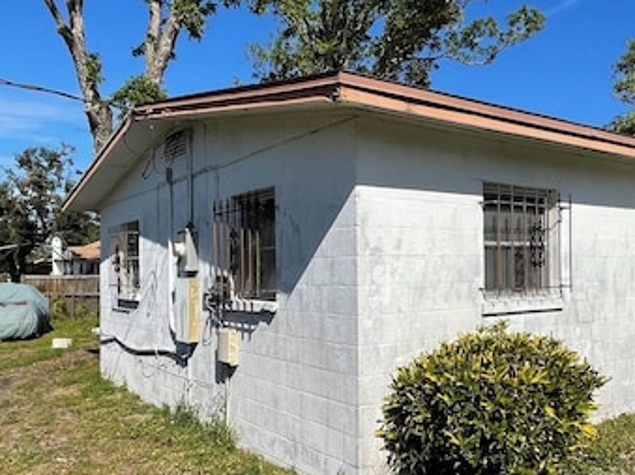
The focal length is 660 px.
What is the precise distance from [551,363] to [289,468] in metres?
2.23

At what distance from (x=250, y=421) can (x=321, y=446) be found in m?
1.24

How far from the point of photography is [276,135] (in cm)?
566

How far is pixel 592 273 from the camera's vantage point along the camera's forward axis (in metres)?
6.03

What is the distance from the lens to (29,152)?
1613 inches

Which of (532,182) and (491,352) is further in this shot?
(532,182)

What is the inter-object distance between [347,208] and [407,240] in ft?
1.68

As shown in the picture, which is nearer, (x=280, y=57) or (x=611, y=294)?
(x=611, y=294)

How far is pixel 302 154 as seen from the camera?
5.23 meters

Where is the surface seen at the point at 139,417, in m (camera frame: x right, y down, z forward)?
(-1.95, 2.03, 7.83)

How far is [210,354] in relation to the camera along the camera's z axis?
22.3ft

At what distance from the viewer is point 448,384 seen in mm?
4289

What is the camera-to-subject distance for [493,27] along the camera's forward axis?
18.7 m

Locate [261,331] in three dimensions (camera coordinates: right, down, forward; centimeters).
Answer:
(-46, 82, 584)

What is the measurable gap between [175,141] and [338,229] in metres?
3.74

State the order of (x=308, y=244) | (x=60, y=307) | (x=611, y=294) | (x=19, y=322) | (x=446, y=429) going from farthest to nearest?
(x=60, y=307) > (x=19, y=322) > (x=611, y=294) > (x=308, y=244) > (x=446, y=429)

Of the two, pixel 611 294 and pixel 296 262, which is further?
pixel 611 294

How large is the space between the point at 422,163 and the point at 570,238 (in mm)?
1875

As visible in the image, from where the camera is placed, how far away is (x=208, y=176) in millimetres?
6996

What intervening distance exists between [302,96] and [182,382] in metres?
4.22

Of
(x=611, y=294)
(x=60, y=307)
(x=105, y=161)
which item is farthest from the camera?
(x=60, y=307)

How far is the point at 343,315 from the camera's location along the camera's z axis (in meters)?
4.64

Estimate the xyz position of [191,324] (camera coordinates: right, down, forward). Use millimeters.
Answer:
(-1228, 882, 6961)
